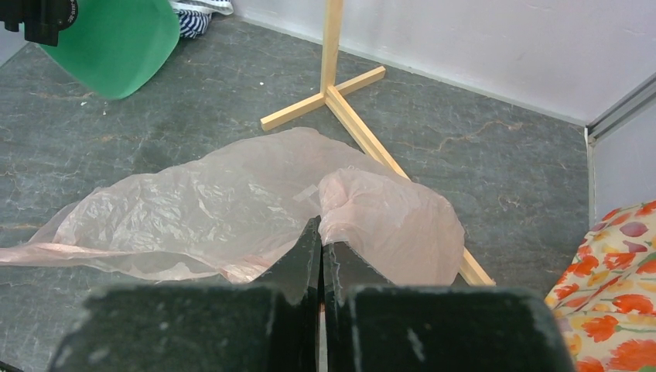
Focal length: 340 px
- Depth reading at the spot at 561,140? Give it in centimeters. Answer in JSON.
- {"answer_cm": 64.1}
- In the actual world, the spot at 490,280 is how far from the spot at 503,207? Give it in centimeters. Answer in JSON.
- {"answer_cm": 15.6}
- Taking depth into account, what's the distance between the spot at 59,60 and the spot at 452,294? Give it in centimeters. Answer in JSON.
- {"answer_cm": 69.0}
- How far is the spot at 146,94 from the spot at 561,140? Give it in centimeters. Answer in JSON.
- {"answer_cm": 79.7}
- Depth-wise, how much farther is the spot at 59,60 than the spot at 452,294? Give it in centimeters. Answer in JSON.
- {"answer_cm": 49.1}
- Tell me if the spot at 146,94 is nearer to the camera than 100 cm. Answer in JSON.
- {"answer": true}
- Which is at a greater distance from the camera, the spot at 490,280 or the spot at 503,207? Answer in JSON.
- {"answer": "spot at 503,207"}
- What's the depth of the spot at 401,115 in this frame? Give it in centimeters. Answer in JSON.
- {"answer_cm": 64.1}
